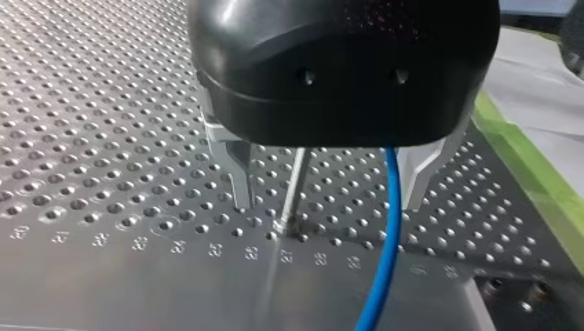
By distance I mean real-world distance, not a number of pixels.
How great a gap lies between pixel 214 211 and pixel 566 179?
30.5 cm

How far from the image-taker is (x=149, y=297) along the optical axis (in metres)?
0.201

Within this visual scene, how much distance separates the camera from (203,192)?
0.266m

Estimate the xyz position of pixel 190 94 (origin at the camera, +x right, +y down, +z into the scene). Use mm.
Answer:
(-91, -73, 362)

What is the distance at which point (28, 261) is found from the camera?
0.668 feet

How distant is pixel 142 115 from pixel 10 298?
0.170 metres

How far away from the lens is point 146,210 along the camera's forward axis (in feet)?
0.806

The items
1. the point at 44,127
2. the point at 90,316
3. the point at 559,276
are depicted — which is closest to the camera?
the point at 90,316

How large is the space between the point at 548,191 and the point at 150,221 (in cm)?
30.8

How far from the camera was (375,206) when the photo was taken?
28.6cm

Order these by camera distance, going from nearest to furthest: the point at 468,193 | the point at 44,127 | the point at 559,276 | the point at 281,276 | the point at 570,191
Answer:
the point at 281,276
the point at 559,276
the point at 44,127
the point at 468,193
the point at 570,191

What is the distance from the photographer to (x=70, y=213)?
233 millimetres

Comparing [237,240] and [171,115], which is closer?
[237,240]

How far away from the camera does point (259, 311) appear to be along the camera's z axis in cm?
20.5

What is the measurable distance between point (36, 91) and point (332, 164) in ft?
0.766

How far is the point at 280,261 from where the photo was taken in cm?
23.3

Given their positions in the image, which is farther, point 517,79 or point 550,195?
point 517,79

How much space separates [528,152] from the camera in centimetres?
39.1

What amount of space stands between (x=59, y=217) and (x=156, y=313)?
3.30 inches

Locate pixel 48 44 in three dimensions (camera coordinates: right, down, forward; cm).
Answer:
(-22.9, -12.3, 38.7)

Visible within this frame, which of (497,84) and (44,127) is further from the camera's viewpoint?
(497,84)

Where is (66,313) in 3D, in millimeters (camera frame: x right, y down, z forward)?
(-102, 60, 187)

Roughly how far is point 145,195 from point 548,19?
88.3 cm
